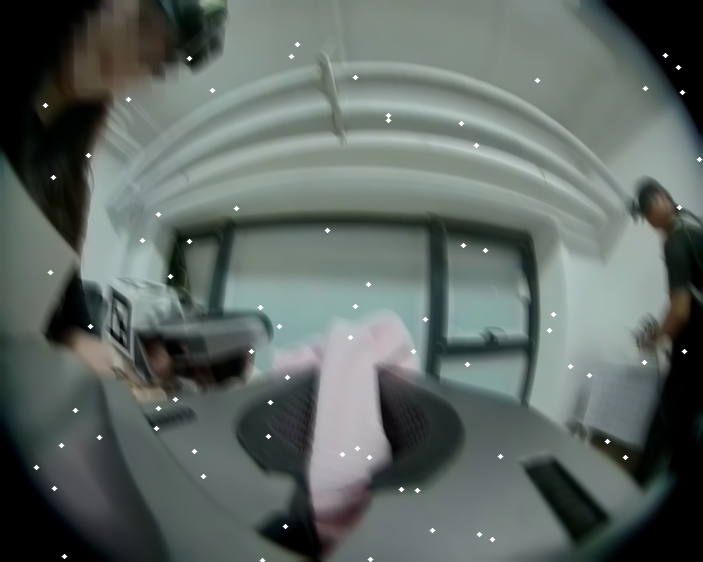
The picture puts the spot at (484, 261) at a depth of 41.1 inches.
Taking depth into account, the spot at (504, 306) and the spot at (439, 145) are 47.1 inches apart.
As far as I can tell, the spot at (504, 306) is 38.9 inches from the camera.
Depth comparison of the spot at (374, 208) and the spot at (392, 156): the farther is the spot at (374, 208).
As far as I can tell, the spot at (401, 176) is 33.4 inches from the camera.
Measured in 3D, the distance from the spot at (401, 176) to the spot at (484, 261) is 34.1 inches.
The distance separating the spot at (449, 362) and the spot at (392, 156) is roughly 53.7 inches.
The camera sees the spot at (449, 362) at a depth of 38.2 inches.
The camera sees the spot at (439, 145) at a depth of 28.2 inches.
